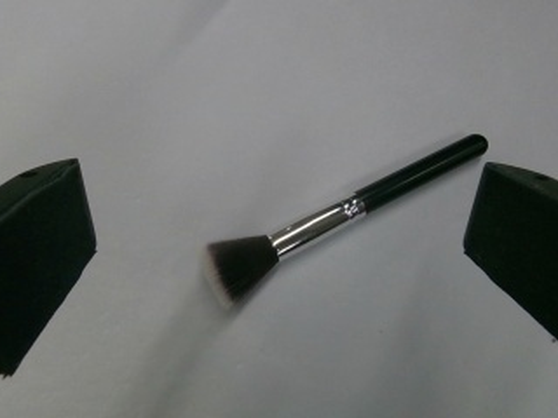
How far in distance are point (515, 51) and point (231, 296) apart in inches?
8.16

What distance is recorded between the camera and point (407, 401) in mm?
162

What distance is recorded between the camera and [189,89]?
0.194 metres

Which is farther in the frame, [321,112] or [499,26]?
[499,26]

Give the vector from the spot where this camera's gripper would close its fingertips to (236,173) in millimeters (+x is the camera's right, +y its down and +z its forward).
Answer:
(-20, -13, 76)

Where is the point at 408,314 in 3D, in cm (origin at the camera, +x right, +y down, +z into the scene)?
(5.8, 4.7, 17.3)

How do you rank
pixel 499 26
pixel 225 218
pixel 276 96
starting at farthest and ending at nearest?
pixel 499 26 → pixel 276 96 → pixel 225 218

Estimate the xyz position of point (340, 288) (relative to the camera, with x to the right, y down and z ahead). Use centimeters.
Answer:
(2.8, 3.6, 17.3)

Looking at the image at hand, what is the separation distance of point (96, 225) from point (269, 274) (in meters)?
0.083

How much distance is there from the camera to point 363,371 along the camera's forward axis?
164 millimetres

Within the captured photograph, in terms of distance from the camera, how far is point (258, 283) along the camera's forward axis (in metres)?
0.170

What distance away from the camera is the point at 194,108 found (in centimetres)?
19.1

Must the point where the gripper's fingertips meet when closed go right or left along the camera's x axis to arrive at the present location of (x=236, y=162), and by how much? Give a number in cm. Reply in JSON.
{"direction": "left", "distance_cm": 2.0}

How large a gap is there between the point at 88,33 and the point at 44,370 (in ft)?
0.555

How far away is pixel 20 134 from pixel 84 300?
0.295 feet

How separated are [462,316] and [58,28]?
0.251m

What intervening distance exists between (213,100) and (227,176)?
0.043 meters

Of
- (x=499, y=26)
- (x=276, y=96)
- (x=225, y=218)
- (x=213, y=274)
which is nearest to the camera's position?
(x=213, y=274)

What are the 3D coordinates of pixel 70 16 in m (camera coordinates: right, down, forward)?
(-0.115, -0.106, 0.200)

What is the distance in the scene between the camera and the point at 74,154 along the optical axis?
7.05 inches

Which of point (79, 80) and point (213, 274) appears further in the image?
point (79, 80)

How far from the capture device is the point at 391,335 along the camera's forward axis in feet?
0.556

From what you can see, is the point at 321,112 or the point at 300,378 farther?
the point at 321,112

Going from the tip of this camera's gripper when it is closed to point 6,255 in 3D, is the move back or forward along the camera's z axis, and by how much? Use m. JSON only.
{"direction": "back", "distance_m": 0.047}

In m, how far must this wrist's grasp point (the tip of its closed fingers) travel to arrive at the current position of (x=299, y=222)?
0.069

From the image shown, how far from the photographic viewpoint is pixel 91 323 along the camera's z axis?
0.159 meters

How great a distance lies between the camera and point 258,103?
0.641ft
